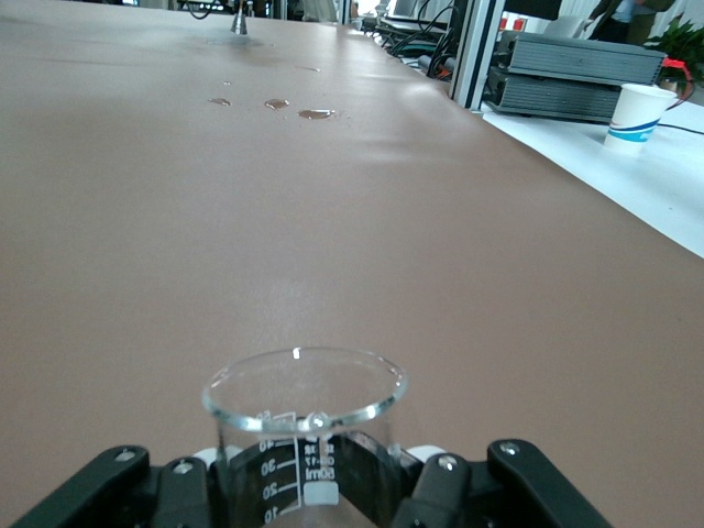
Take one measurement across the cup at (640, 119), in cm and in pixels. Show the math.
Real size ≈ 5.8 cm
Edge pixels: (614, 111), (655, 124)
Apparent size = √((655 - 614)² + (124 - 111)²) = 43 px
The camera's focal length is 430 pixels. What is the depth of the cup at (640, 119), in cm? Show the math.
Distance = focal length · real size / apparent size = 430 · 5.8 / 43 = 58.0 cm
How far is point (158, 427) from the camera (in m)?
0.179
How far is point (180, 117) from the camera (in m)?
0.521
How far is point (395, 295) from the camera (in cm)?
26.9
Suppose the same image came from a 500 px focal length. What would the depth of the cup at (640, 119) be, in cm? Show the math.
Distance = focal length · real size / apparent size = 500 · 5.8 / 43 = 67.4 cm
